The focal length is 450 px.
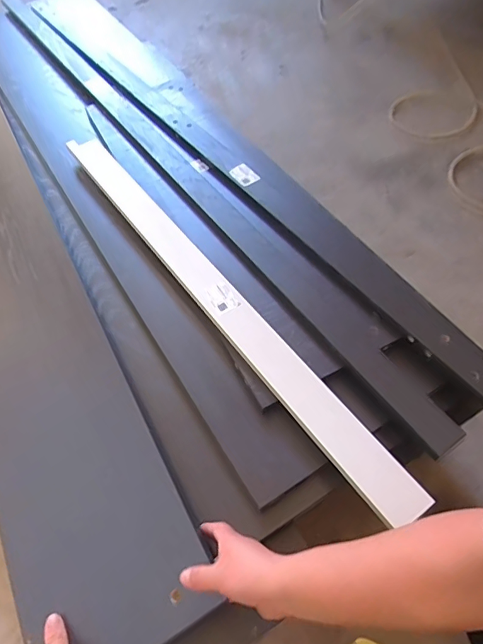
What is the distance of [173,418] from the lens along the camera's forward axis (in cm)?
67.4

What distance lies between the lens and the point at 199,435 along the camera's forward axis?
64.9 cm

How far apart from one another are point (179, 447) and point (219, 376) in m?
0.120

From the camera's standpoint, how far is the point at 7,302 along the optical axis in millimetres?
789

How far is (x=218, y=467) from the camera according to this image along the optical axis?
0.626 m

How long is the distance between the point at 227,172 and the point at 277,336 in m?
0.369

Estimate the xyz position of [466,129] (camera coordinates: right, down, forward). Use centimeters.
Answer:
(64.2, -55.0, 129.7)

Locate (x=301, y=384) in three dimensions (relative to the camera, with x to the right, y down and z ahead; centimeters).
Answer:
(8.2, 8.5, 62.5)

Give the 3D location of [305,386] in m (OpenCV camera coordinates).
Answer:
(0.088, 0.089, 0.622)

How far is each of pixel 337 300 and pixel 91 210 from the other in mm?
503

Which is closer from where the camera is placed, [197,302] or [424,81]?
[197,302]

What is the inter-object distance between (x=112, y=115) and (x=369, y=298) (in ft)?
2.253

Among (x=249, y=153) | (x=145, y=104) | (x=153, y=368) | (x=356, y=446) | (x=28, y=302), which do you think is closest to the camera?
(x=356, y=446)

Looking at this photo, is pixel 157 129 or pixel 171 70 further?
pixel 171 70

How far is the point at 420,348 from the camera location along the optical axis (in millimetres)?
655

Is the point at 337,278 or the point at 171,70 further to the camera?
the point at 171,70

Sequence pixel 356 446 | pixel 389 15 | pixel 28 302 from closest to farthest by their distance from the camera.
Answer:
pixel 356 446, pixel 28 302, pixel 389 15

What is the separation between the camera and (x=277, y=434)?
615 millimetres

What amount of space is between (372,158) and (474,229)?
0.995ft

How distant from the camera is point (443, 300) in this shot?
0.971 m

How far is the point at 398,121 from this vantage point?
124.1 centimetres

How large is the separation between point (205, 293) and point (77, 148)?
455 mm

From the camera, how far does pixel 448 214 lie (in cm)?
111.1
